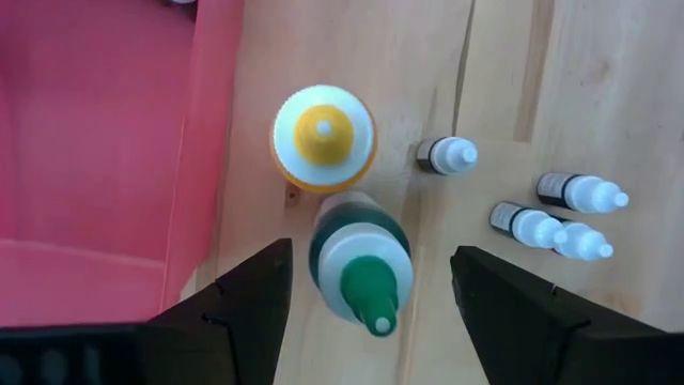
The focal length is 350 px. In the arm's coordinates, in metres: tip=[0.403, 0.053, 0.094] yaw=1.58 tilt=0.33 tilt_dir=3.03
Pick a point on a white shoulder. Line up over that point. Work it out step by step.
White shoulder: at (333, 251)
Spot straight below the gripper: (376, 256)
Gap right in the image ~ -0.013 m
Gap up in the image ~ 0.004 m
Image right, in the arm's axes = (cos(yaw), sin(yaw)) = (cos(1.58), sin(1.58)) = (-0.009, 1.000)
Image up, in the arm's axes = (-sin(yaw), cos(yaw)) = (-1.000, -0.009)
Move = gap right * image right + gap up * image up = -0.013 * (-0.009, 1.000) + 0.004 * (-1.000, -0.009) = (-0.004, -0.013) m
New position = tip + move = (0.403, 0.053) + (-0.004, -0.013) = (0.399, 0.040) m
Distance to move = sqrt((-0.004)**2 + (-0.013)**2) = 0.014 m
Already lined up (within 0.02 m)? 0.014 < 0.02, so yes
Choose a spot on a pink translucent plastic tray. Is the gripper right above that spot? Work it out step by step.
Pink translucent plastic tray: at (96, 139)
Spot straight below the gripper: (376, 256)
Gap right in the image ~ -0.137 m
Gap up in the image ~ 0.048 m
Image right, in the arm's axes = (cos(yaw), sin(yaw)) = (cos(1.58), sin(1.58)) = (-0.009, 1.000)
Image up, in the arm's axes = (-sin(yaw), cos(yaw)) = (-1.000, -0.009)
Move = gap right * image right + gap up * image up = -0.137 * (-0.009, 1.000) + 0.048 * (-1.000, -0.009) = (-0.047, -0.137) m
New position = tip + move = (0.403, 0.053) + (-0.047, -0.137) = (0.356, -0.084) m
Distance to move = sqrt((-0.047)**2 + (-0.137)**2) = 0.145 m
Lined up (within 0.02 m)? 0.145 >= 0.02, so no
